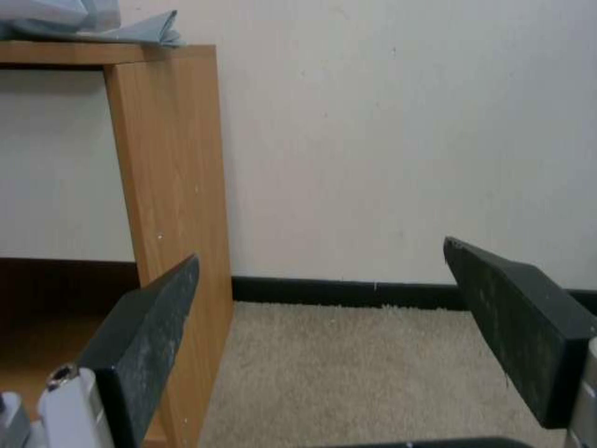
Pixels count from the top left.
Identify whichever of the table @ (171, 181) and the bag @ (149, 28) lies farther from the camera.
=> the table
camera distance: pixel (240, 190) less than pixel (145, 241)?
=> no
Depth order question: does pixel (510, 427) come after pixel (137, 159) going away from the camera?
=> yes
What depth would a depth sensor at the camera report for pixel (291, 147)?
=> roughly 68 cm
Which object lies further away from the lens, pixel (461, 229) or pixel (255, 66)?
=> pixel (461, 229)
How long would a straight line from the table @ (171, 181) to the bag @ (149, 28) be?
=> roughly 14 cm
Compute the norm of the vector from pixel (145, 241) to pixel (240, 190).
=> roughly 39 cm
